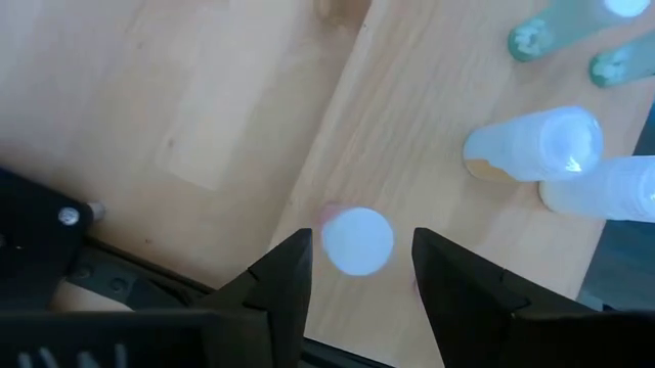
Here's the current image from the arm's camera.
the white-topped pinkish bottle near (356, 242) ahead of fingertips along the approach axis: 15 millimetres
